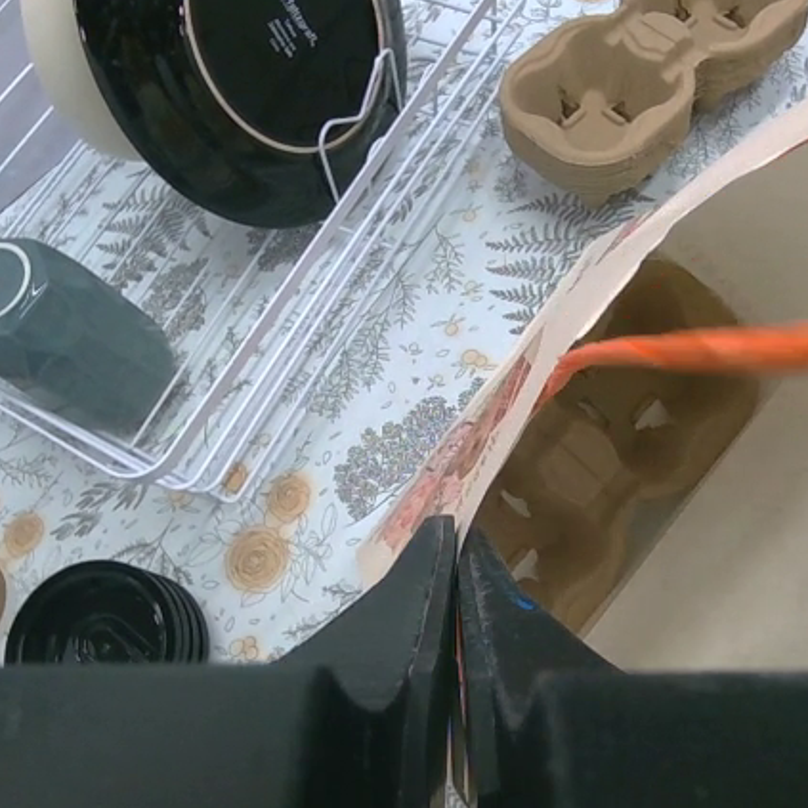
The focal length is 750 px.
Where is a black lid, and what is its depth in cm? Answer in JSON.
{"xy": [102, 612], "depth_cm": 39.4}
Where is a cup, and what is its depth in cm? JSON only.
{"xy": [33, 318], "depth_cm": 37.4}
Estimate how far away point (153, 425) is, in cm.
48.5
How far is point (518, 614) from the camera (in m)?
0.09
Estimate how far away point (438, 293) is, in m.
0.49
